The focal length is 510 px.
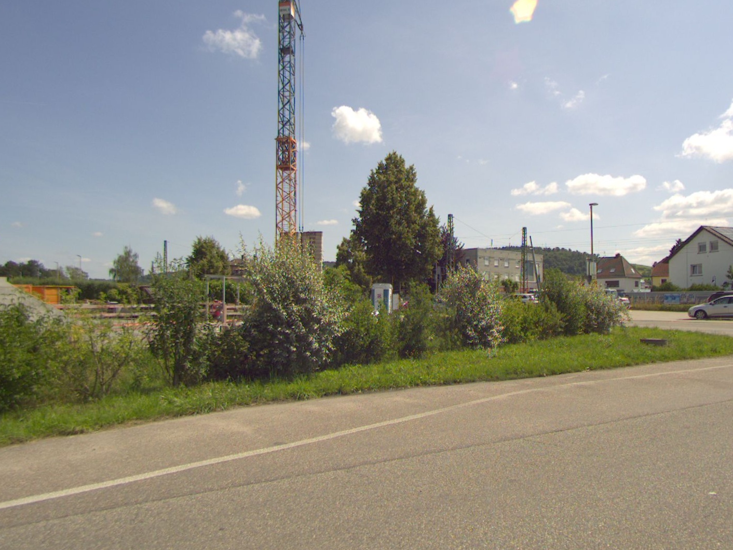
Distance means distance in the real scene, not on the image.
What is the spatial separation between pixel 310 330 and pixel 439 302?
571cm

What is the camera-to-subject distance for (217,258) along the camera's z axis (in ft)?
179

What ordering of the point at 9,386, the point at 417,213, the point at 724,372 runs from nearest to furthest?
the point at 9,386 → the point at 724,372 → the point at 417,213

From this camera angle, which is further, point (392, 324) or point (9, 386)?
point (392, 324)

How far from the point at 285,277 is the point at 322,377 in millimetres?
2101

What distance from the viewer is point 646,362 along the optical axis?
1223 cm

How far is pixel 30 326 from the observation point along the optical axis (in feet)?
26.1

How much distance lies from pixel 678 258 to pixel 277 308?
72.9m

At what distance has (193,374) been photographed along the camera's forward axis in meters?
9.73

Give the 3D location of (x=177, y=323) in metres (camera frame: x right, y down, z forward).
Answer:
(-3.49, 0.86, 9.58)

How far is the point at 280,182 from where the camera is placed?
43079 millimetres

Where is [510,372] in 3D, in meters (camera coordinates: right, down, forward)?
(3.16, 2.06, 11.04)

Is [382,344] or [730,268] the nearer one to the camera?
[382,344]

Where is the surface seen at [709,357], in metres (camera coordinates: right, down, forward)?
(9.04, 2.09, 13.03)

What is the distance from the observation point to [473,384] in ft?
31.3

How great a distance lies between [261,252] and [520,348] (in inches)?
314

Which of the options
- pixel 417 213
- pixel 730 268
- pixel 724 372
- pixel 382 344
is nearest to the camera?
pixel 724 372

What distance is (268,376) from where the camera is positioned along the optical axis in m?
10.2

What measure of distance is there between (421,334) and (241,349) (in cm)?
567

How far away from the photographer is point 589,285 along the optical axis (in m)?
22.2

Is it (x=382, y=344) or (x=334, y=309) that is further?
(x=382, y=344)

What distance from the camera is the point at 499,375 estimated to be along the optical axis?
10886 mm

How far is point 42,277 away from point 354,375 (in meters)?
45.8
